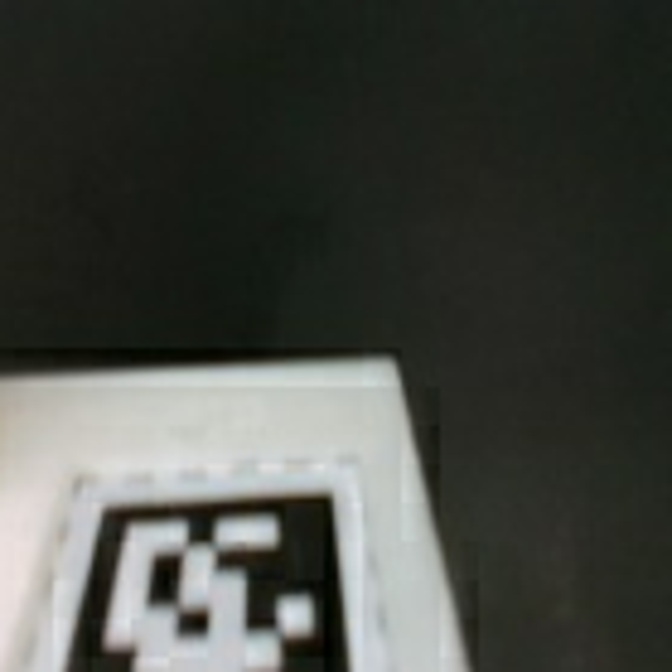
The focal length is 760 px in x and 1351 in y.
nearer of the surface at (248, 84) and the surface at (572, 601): The surface at (248, 84)
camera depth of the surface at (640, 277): 13.5 centimetres
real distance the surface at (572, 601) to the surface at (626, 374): 2.7 centimetres
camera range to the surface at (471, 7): 12.4 centimetres
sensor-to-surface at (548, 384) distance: 13.8 centimetres
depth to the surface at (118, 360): 13.3 centimetres
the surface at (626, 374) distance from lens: 13.8 centimetres
